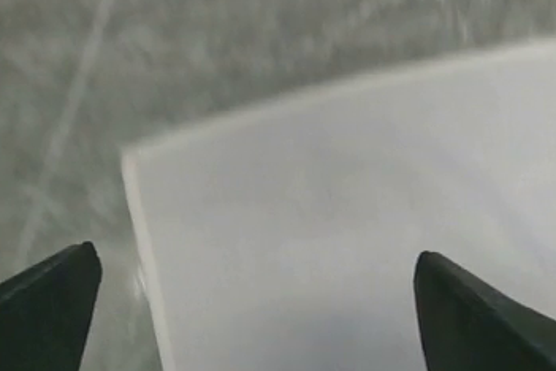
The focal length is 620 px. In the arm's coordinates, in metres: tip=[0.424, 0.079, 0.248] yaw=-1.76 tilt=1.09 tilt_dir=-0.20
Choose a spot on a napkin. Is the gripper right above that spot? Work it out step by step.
Napkin: at (488, 251)
Going straight down, the gripper lands at: (262, 300)
Offset right in the image ~ 0.140 m
Offset up in the image ~ 0.032 m
Image right, in the arm's axes = (cos(yaw), sin(yaw)) = (cos(-1.76), sin(-1.76)) = (-0.188, -0.982)
Image up, in the arm's axes = (-sin(yaw), cos(yaw)) = (0.982, -0.188)
Move = offset right * image right + offset up * image up = 0.140 * (-0.188, -0.982) + 0.032 * (0.982, -0.188) = (0.005, -0.143) m
New position = tip + move = (0.424, 0.079) + (0.005, -0.143) = (0.429, -0.064) m
Distance to move = sqrt(0.005**2 + (-0.143)**2) = 0.143 m
Lined up (within 0.02 m)? 0.143 >= 0.02, so no
